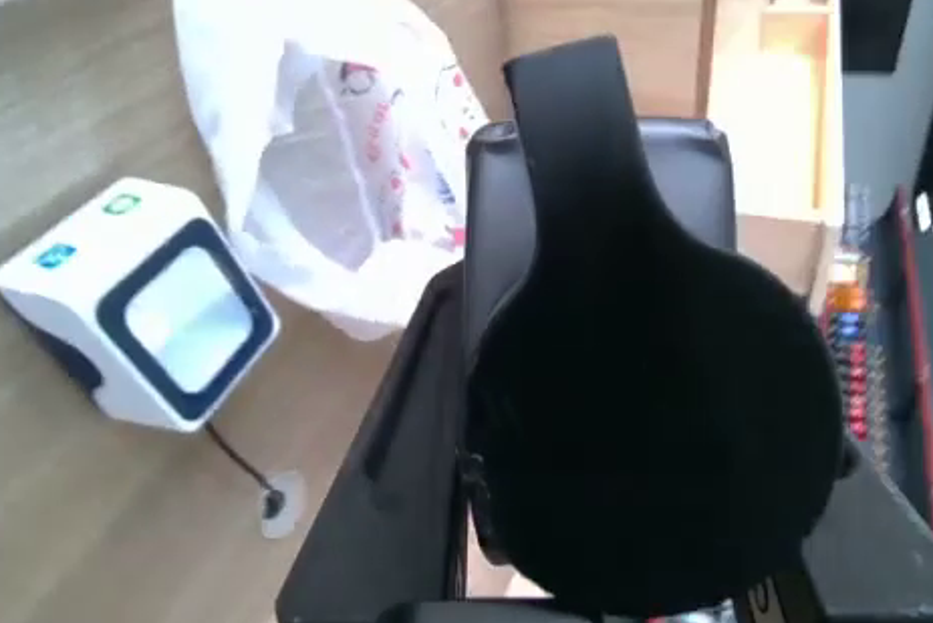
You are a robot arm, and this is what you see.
To put the scanner where the shopping bag at (343, 182) is, should it go right or left in the photo? right
For the packet to reach the scanner, which depth direction relative to the camera is needed: farther or closer? closer
To get to the scanner in this view, which way must the packet slide, left or right? left
